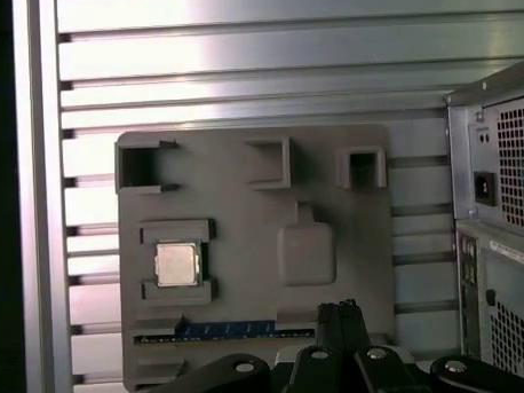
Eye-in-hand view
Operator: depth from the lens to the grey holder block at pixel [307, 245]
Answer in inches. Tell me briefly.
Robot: Maybe 8.9 in.
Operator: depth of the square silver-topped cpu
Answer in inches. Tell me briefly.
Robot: Maybe 13.7 in.
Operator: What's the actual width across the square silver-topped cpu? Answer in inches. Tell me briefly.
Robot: 1.3 in, roughly.
